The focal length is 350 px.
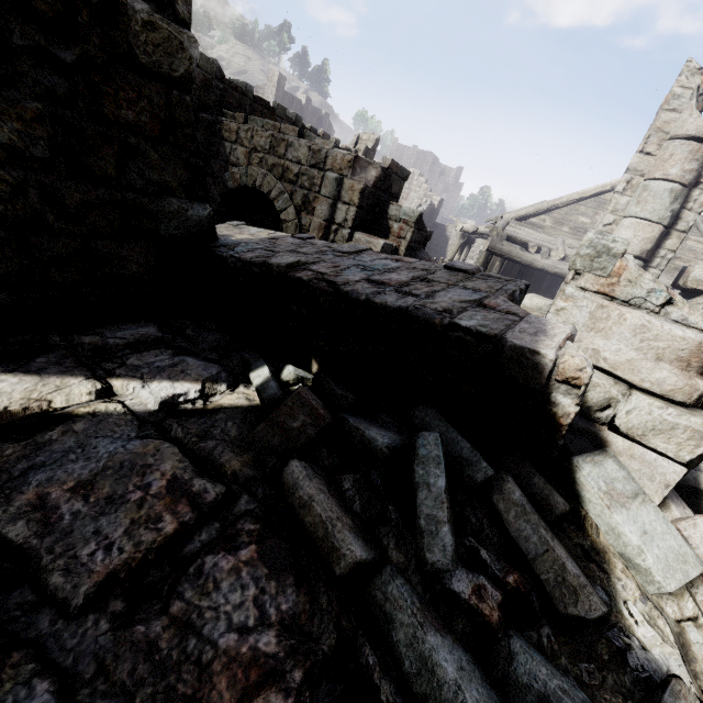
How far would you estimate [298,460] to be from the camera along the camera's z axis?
2189 mm

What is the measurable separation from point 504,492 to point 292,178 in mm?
8627

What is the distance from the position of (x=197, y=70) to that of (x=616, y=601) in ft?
40.8

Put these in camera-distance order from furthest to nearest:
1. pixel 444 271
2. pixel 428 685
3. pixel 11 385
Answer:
pixel 444 271 > pixel 11 385 > pixel 428 685

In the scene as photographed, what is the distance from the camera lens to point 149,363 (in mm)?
3096

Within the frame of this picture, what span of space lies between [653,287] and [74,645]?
3713 millimetres

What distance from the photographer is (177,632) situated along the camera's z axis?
143cm

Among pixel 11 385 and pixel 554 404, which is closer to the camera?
pixel 554 404

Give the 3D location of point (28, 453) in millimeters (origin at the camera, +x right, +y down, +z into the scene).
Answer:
(-1799, 565, 1955)

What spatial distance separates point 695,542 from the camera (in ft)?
6.73

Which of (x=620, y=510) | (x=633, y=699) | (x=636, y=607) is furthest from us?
(x=620, y=510)

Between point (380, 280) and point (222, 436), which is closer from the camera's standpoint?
point (222, 436)

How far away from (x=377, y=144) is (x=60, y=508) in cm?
1969

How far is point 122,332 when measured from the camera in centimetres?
342

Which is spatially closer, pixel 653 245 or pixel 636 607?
pixel 636 607

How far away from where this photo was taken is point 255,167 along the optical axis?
898 cm

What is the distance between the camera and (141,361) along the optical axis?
3.07 meters

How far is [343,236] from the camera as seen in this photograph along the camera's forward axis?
8.21 metres

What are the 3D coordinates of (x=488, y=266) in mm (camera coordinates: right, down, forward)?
(5857, -3646, 15055)

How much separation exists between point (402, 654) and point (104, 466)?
5.99 feet

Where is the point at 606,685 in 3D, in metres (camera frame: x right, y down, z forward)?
(1.11, 1.46, 1.53)

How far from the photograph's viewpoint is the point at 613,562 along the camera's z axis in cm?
193

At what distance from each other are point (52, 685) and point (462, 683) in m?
1.43
